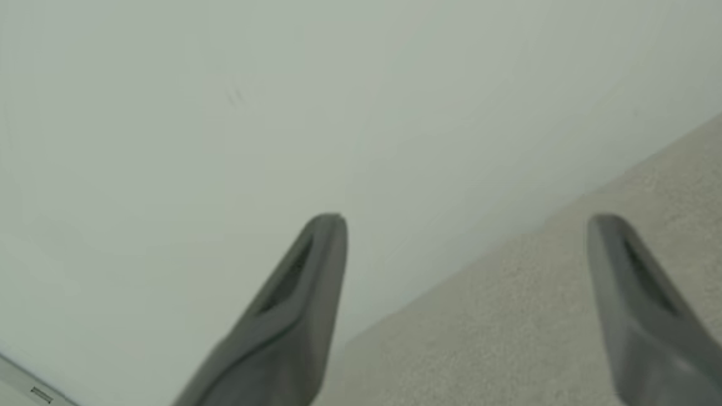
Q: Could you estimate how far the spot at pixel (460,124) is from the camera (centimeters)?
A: 62.8 cm.
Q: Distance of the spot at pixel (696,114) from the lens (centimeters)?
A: 54.3 cm.
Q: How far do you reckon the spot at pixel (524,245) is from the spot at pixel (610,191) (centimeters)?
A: 8.0 cm.
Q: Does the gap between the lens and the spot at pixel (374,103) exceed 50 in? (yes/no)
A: No.
